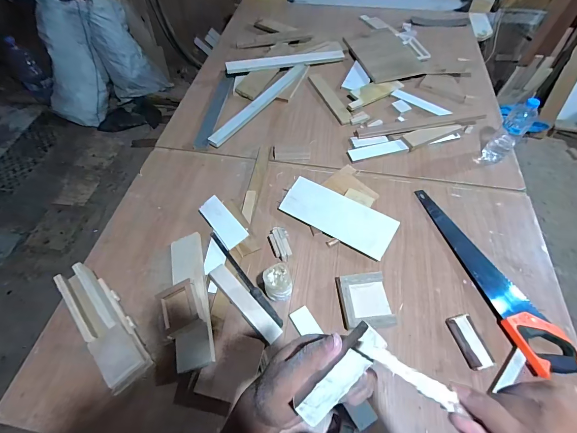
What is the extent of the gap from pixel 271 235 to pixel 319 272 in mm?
159

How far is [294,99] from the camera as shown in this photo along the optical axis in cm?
114.5

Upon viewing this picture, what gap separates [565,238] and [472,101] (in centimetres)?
115.0

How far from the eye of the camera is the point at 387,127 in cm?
103.1

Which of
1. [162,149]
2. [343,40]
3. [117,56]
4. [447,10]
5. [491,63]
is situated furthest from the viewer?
[491,63]

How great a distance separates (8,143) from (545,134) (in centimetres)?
382.8

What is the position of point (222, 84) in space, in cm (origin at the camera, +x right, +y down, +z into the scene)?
(-26.9, -53.7, 117.5)

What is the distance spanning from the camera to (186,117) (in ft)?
3.503

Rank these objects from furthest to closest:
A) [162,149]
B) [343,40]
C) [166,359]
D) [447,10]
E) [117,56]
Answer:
1. [117,56]
2. [447,10]
3. [343,40]
4. [162,149]
5. [166,359]

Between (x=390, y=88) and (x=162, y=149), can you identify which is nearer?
(x=162, y=149)

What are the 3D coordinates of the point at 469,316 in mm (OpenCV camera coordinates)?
(419, 230, 693)

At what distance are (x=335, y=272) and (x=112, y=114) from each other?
2.148 m

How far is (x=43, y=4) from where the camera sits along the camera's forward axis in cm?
174.0

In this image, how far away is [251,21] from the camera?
56.95 inches

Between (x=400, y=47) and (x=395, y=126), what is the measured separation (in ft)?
1.745

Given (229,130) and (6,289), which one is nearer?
(229,130)

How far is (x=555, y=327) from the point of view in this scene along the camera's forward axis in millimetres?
674

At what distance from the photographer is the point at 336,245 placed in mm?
802

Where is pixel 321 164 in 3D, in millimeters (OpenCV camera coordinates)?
(110, -172, 973)

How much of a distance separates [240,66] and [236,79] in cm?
5.6

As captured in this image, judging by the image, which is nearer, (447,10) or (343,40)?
(343,40)

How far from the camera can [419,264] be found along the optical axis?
0.779 m

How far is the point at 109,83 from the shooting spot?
2.182m
